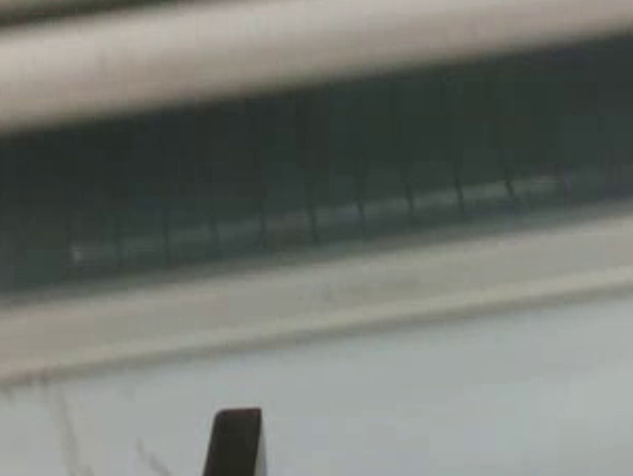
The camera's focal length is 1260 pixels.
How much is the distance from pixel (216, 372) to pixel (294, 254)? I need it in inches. 2.9 in
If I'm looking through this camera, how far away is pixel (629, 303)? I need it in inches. 24.4 in
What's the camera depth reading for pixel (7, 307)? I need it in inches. 23.7 in
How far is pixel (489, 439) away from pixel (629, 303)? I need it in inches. 4.0 in
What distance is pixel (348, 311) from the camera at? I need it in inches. 24.5 in
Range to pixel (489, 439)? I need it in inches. 22.9 in
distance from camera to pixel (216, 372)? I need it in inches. 24.7 in
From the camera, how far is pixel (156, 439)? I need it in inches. 24.0 in
